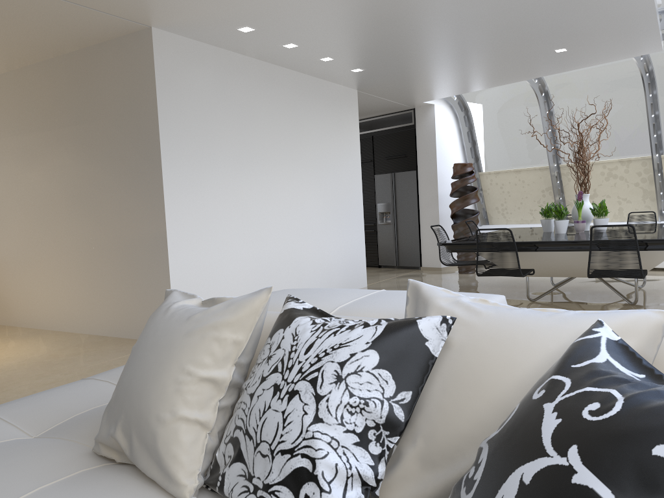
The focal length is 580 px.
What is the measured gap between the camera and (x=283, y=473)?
47.0 inches

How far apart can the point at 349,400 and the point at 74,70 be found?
5.71 meters

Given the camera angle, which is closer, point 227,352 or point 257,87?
point 227,352

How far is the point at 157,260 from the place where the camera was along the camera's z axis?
540 cm

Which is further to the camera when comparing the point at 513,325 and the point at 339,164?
the point at 339,164

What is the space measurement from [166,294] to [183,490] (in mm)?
773

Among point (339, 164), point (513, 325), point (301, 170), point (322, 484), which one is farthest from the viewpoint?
point (339, 164)

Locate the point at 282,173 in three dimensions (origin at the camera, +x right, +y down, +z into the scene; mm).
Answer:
(-590, -899, 6842)

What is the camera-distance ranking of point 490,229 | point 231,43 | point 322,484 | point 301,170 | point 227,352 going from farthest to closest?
point 301,170 → point 231,43 → point 490,229 → point 227,352 → point 322,484

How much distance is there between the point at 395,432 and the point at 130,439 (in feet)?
2.49

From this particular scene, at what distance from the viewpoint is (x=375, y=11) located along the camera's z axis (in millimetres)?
5123

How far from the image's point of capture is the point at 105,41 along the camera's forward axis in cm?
553

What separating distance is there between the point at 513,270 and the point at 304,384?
4.49 metres

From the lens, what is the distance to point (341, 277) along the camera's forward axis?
7.98 m

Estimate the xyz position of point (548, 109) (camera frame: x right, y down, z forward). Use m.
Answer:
(3.57, -2.30, 9.47)

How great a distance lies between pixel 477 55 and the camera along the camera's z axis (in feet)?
22.4

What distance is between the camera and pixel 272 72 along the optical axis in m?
6.70

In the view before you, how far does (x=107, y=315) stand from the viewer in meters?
5.86

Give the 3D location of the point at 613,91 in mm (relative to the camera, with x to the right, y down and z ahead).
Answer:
(4279, -2398, 8733)

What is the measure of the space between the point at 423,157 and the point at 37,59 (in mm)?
6309

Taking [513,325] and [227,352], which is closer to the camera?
[513,325]

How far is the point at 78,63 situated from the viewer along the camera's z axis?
577 cm

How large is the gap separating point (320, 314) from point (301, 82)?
611 centimetres
